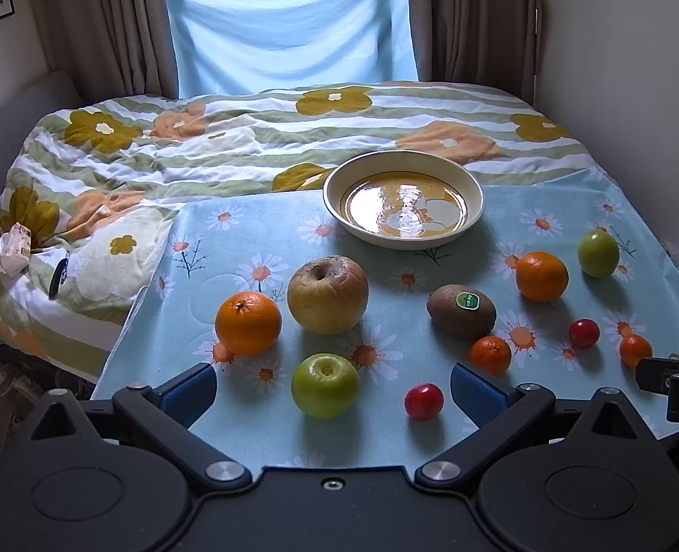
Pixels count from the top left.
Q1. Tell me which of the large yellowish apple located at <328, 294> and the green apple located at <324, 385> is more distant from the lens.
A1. It's the large yellowish apple.

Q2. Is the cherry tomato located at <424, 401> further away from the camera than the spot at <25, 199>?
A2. no

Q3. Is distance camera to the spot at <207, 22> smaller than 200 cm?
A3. yes

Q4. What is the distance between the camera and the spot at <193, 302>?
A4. Somewhere near 38.0 cm.

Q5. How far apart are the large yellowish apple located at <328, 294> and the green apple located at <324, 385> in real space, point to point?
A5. Approximately 7.7 cm.

